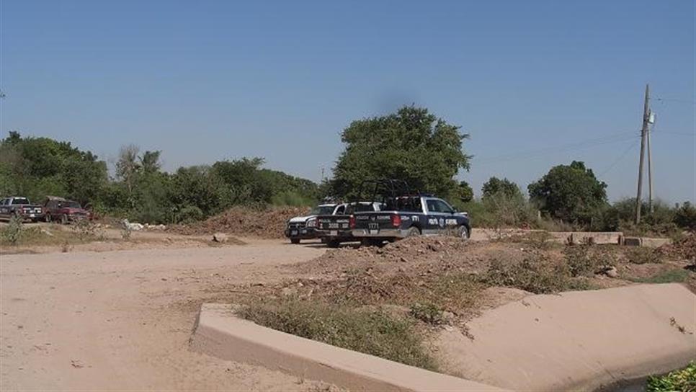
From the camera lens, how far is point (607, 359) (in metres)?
13.4

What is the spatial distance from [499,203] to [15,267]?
1553 inches

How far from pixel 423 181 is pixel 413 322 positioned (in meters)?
36.9

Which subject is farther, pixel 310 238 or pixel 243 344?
pixel 310 238

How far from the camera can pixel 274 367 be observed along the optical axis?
301 inches

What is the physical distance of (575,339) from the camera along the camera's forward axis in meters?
13.5

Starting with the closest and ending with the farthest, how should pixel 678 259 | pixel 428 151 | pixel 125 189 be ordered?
1. pixel 678 259
2. pixel 428 151
3. pixel 125 189

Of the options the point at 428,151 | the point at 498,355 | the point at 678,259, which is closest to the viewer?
the point at 498,355

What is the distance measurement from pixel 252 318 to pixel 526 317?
19.1ft

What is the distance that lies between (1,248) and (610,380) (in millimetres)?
18674

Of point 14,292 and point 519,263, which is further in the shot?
point 519,263

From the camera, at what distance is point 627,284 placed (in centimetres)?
1839

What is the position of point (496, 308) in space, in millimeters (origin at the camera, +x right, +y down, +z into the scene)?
(2612, 1967, 12922)

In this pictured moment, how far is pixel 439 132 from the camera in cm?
5591

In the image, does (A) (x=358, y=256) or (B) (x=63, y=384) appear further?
(A) (x=358, y=256)

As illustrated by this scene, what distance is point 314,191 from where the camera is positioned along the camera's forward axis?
200 ft

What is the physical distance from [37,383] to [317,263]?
35.8 feet

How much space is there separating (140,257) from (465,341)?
13.1 metres

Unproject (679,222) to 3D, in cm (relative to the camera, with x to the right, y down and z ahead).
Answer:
(1962, 156, 4362)

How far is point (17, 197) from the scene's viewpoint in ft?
175

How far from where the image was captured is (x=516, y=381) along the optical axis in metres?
10.7

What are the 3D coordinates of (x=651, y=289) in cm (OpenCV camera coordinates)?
(742, 228, 1798)

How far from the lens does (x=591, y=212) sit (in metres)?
52.7
